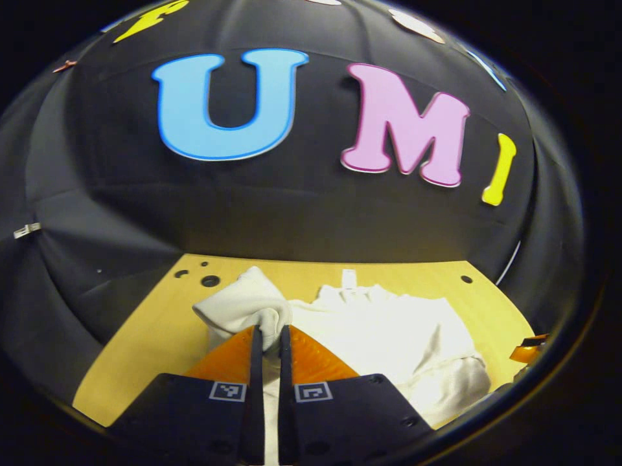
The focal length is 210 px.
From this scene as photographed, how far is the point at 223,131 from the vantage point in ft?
1.168

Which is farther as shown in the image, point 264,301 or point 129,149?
point 129,149

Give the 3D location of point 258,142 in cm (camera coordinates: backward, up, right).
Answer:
(-39.0, 21.8, -10.2)

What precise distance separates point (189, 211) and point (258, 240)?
200 mm

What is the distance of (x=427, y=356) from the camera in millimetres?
302

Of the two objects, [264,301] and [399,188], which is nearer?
[264,301]

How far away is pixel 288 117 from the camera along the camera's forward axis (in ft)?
1.209

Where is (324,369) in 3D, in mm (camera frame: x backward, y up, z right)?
(-83, -77, 11)

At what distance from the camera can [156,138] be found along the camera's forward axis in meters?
0.330

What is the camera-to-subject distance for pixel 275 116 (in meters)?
0.361

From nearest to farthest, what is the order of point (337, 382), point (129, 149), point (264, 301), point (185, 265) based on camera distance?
point (337, 382)
point (264, 301)
point (129, 149)
point (185, 265)

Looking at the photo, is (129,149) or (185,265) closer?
(129,149)

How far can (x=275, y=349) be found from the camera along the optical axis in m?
0.115

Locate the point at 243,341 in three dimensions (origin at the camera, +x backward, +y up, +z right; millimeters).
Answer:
(-109, -78, -39)

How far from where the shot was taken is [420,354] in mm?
308

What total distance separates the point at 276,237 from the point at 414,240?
41.7cm

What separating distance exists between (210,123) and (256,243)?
35.7cm

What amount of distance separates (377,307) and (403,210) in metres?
0.291

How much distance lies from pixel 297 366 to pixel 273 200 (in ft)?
1.405

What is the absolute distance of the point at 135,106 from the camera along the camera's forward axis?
0.264 metres

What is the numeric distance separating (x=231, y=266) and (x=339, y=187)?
37.3 centimetres

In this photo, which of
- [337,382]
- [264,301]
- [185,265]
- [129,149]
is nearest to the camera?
[337,382]

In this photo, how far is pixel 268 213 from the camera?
490 millimetres
